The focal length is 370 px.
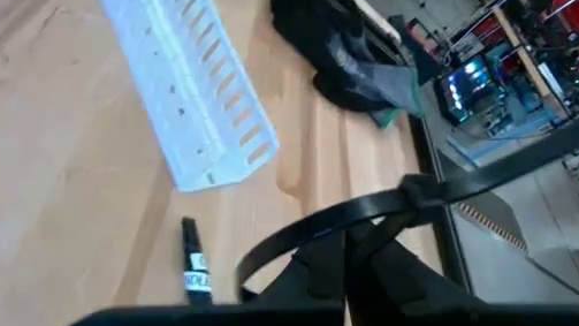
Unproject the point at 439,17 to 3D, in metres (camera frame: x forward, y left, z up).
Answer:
(4.057, -1.671, 1.614)

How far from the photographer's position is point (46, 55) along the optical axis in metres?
0.224

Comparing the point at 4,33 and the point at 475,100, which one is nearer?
the point at 4,33

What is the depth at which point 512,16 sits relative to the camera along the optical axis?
3.740 meters

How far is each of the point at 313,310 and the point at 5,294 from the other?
172 mm

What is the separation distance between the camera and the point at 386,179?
1.372ft

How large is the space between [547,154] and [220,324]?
59mm

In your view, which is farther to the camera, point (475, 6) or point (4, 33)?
point (475, 6)

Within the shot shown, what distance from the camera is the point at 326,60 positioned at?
0.427 m

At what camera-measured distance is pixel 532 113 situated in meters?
3.301

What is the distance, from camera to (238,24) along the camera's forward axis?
380mm

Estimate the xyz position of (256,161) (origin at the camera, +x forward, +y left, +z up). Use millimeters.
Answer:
(258, 22, 1)

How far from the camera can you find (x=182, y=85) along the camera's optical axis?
22.4 centimetres

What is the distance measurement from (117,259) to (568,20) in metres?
4.678

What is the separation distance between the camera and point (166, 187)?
0.230 m

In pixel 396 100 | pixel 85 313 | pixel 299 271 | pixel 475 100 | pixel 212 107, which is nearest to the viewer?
pixel 299 271

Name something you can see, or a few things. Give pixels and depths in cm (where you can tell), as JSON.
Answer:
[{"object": "white label", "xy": [192, 278], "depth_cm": 20.7}, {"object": "black zip tie", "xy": [325, 230]}]

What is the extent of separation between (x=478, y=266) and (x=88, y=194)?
261.4 centimetres
